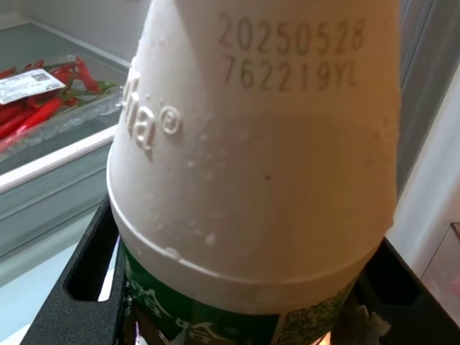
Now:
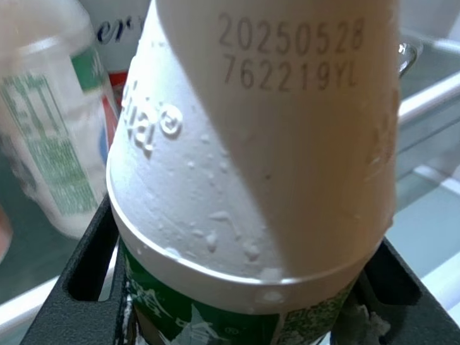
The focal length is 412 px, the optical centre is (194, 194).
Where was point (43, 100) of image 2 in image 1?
out of view
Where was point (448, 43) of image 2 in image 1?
hidden
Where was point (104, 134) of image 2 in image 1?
out of view
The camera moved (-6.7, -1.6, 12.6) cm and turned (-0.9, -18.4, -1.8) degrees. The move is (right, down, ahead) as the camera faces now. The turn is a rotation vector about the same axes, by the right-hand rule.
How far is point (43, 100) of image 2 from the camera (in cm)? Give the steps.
Same point in image 1: out of view, so can't triangulate
Depth ≈ 15.7 cm
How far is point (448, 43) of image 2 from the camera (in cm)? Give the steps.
Same point in image 1: hidden, so can't triangulate
Depth ≈ 29.4 cm
